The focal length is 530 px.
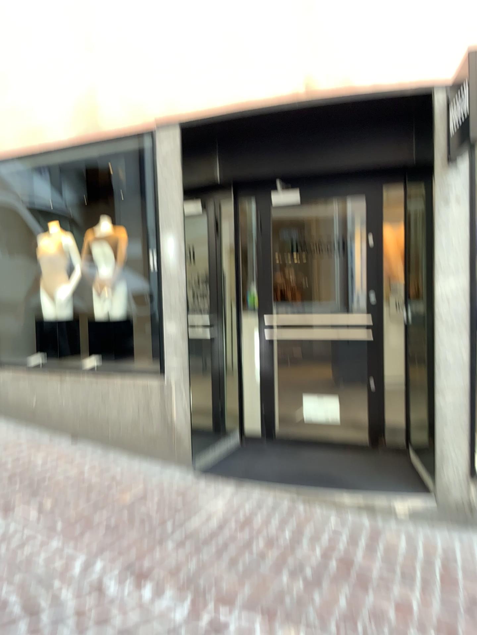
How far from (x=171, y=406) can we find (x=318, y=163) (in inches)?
82.9

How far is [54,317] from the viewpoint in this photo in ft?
15.9

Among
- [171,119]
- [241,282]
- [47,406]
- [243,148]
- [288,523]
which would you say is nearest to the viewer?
[288,523]

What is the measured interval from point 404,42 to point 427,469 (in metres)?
2.85

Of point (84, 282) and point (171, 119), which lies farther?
point (84, 282)

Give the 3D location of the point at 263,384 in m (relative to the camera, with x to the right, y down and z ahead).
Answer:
(0.22, 0.65, 5.00)

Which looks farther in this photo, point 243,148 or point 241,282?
point 241,282

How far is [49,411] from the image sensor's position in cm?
447

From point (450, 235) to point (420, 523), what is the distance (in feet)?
5.77

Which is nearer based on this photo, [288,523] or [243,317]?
[288,523]

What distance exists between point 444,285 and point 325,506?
1581 millimetres

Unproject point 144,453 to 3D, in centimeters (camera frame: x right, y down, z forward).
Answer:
(-73, 106, 407)

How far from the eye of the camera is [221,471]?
3943 millimetres

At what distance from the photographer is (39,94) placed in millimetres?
4320

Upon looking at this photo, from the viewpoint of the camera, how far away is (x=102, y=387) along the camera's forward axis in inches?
165

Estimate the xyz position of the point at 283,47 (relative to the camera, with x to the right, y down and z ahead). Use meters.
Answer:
(0.28, -1.71, 3.39)

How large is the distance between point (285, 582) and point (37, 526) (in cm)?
142

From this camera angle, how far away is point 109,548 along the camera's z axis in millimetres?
2812

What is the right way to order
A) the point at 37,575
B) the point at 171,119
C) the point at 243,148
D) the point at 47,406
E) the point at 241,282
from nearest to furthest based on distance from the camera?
the point at 37,575 → the point at 171,119 → the point at 243,148 → the point at 47,406 → the point at 241,282

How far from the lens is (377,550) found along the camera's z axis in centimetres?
298

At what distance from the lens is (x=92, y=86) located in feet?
13.4

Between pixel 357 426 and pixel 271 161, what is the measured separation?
8.22ft

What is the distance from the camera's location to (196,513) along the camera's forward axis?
3266 mm
